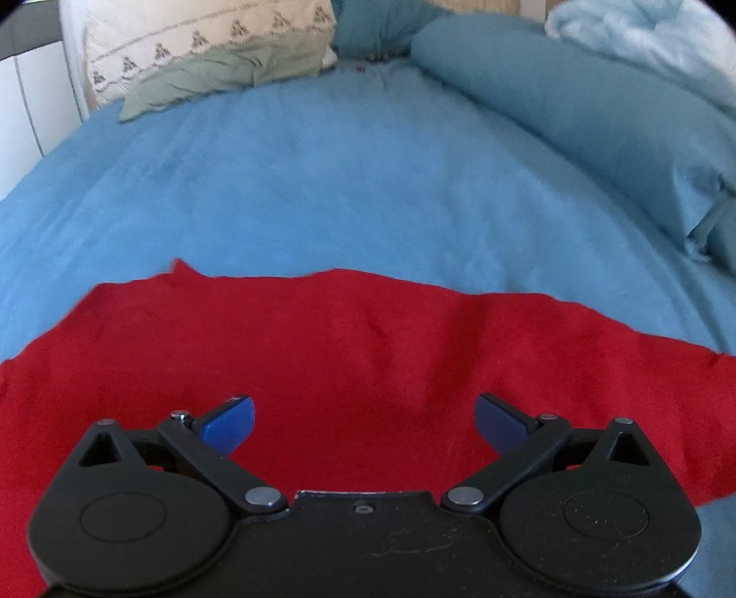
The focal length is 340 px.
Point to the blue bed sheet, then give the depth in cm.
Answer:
[322,184], 33.2 cm

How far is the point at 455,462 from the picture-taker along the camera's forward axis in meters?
0.146

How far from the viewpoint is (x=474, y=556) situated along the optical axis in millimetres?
43

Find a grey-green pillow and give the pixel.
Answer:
(226, 78)

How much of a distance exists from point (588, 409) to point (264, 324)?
0.668 ft

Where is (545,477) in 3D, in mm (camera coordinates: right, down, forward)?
(38, 35, 60)

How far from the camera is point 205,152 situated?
40.8 cm

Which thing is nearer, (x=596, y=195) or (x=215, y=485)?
(x=215, y=485)

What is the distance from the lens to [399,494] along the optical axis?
0.061 meters

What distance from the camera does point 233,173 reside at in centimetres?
36.2

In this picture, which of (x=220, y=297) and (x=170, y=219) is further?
(x=170, y=219)

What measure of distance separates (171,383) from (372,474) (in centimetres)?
12.7

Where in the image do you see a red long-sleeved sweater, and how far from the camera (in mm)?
(359, 350), 193 mm

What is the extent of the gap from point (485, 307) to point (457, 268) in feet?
0.140

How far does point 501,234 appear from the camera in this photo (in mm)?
261

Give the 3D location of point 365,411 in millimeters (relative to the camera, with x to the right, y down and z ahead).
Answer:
(-2, 49, 167)

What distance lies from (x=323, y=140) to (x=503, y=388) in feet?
1.222

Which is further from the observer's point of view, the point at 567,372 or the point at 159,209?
the point at 159,209

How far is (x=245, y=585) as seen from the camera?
3.6cm

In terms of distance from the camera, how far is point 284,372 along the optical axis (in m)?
0.181
